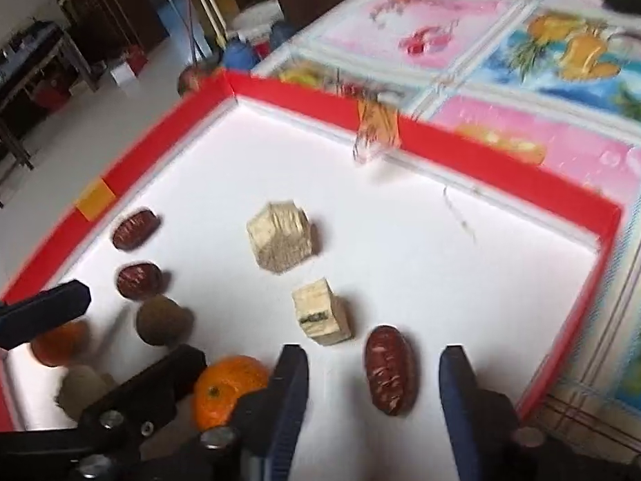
To grasp the wrinkled reddish date at pixel 387,354, the gripper must open about 0.016 metres.
Of the brown ball at pixel 164,323 and the wrinkled reddish date at pixel 387,354, the one farther from the camera is the brown ball.
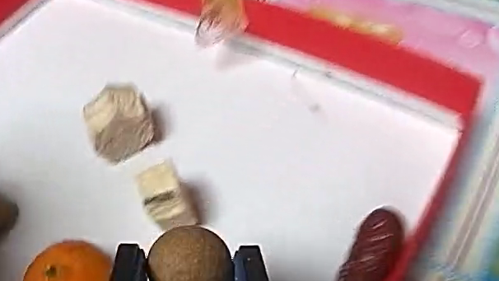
Of the beige cube at pixel 118,119 and the date at pixel 380,238, the one farther from the camera is the beige cube.
